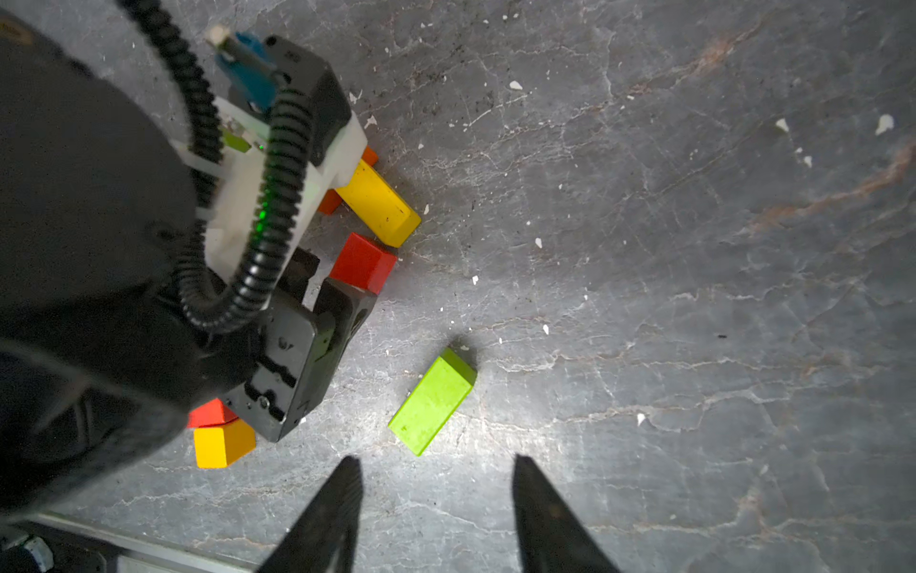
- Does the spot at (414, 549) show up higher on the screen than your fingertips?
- no
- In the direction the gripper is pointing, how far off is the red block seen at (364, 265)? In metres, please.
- 0.142 m
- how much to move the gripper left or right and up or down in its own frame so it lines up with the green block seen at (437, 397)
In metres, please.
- 0.006 m to the left, 0.067 m down
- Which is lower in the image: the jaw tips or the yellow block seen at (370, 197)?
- the jaw tips
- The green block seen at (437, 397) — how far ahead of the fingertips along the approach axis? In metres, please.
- 0.097 m
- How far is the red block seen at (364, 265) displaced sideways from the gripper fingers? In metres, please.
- 0.057 m to the left
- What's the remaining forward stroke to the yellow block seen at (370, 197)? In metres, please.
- 0.162 m
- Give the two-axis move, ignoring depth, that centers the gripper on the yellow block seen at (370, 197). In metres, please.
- 0.053 m to the left, 0.040 m up
